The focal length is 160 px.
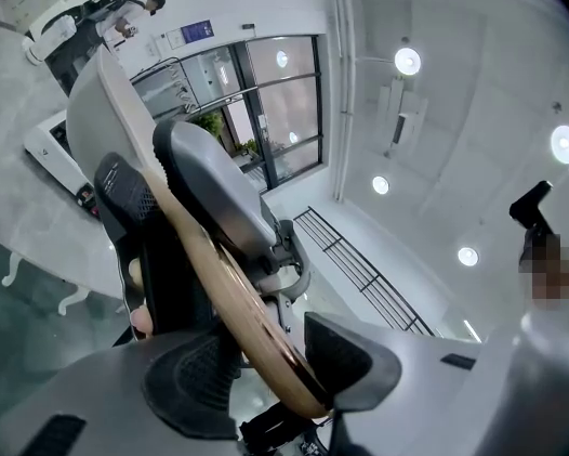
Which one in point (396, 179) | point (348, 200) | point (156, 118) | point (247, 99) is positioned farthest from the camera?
point (348, 200)

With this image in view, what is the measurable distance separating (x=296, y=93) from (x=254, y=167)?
5.423 feet

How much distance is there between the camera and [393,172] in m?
3.066

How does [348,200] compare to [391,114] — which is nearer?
[391,114]

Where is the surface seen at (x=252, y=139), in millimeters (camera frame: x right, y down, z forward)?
(-605, -1745, 2957)

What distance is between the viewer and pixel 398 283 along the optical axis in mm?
3018

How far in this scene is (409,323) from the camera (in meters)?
2.508

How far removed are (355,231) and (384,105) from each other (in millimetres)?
2789

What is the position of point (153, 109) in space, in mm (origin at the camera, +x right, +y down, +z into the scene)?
(-1707, -1607, 1529)

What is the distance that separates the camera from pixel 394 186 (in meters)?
3.206

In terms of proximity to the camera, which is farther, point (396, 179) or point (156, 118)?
point (396, 179)

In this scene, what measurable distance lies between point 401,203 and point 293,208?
2.578 meters

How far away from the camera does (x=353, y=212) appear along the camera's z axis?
4.287m

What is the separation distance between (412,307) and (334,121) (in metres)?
4.139

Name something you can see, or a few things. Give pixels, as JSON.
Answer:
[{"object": "handle", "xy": [238, 305]}]

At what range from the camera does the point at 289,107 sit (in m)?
2.762

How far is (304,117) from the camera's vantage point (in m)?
3.066

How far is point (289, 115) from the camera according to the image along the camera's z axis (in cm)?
286.7
